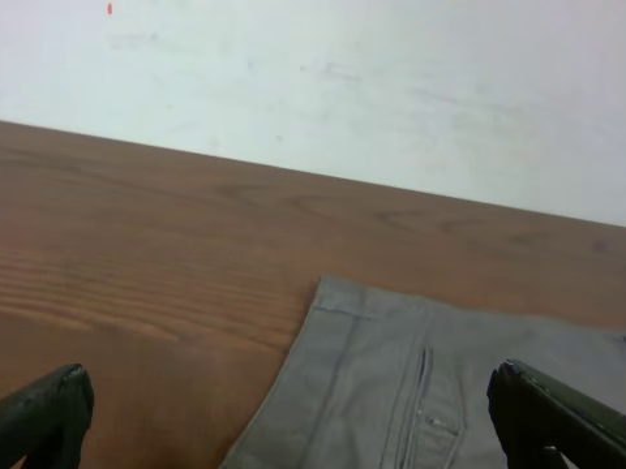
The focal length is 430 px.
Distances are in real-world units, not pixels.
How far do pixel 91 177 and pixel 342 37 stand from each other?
344 mm

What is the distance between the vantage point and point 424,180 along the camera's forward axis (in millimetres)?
633

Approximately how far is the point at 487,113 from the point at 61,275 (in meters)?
0.546

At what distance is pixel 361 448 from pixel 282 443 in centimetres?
5.1

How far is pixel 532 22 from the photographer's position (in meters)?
0.531

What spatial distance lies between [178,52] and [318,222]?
275 millimetres

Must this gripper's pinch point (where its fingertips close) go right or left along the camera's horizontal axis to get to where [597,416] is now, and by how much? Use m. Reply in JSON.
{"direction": "right", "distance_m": 0.053}

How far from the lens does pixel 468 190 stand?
647mm

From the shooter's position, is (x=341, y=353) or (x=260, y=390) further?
(x=341, y=353)

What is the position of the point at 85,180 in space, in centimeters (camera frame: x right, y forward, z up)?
(-25.6, 46.2, 6.1)

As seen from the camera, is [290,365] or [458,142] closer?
[290,365]

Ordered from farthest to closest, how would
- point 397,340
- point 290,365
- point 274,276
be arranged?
point 274,276 > point 397,340 > point 290,365

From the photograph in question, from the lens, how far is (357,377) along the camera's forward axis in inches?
12.47

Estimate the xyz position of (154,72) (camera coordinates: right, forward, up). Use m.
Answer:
(-0.202, 0.528, 0.207)

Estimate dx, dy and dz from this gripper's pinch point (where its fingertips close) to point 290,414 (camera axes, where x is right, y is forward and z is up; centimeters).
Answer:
(-0.9, 18.0, -8.4)

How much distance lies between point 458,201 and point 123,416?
0.539 meters

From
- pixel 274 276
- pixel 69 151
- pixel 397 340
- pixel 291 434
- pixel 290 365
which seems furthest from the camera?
pixel 69 151

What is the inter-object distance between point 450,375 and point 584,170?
47.0cm

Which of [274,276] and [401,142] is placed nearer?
[274,276]

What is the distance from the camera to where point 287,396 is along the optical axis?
28.8cm

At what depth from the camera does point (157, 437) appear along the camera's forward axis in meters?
0.242

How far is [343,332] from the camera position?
353 mm

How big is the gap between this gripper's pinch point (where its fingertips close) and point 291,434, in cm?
19.2

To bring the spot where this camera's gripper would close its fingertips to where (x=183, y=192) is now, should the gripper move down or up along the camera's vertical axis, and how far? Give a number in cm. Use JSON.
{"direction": "up", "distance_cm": 8.3}

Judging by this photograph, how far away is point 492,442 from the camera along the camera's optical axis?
11.55 inches

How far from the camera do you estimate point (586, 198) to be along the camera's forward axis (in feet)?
2.191

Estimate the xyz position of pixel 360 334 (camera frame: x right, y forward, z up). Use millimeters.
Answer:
(39, 356, -83)
